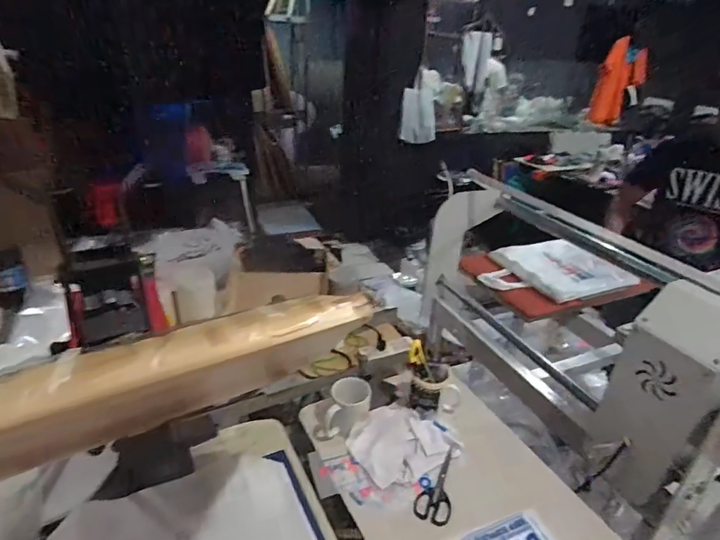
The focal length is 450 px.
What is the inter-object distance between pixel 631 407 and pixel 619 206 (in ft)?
4.60

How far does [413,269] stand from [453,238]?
0.71 meters

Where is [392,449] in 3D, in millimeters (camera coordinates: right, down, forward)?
(67, 363, 907)

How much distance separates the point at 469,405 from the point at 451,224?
651 millimetres

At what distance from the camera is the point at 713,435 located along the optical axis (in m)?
0.80

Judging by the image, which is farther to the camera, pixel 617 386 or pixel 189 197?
pixel 189 197

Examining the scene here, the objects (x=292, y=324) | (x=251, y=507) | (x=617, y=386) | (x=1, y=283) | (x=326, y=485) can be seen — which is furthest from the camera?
(x=1, y=283)

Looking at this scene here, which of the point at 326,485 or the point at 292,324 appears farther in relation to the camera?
the point at 326,485

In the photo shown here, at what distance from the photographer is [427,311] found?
158.5cm

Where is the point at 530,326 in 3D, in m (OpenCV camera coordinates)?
(0.716, 0.236, 1.880)

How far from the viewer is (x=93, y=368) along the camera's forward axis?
11.82 inches

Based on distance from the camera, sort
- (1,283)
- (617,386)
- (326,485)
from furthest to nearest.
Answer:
(1,283) → (617,386) → (326,485)

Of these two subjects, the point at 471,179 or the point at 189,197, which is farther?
the point at 189,197

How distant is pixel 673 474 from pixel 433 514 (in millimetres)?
506

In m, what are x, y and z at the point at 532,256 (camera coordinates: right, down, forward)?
(0.615, -0.046, 1.590)

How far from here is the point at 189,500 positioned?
661 mm

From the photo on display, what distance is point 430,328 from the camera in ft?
5.26

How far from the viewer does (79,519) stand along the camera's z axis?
0.61 m

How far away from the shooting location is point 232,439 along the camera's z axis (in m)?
0.90

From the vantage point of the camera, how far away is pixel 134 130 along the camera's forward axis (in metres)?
2.37

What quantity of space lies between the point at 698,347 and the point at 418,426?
21.04 inches

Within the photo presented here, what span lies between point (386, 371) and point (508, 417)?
0.82m

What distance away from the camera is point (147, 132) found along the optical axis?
94.42 inches
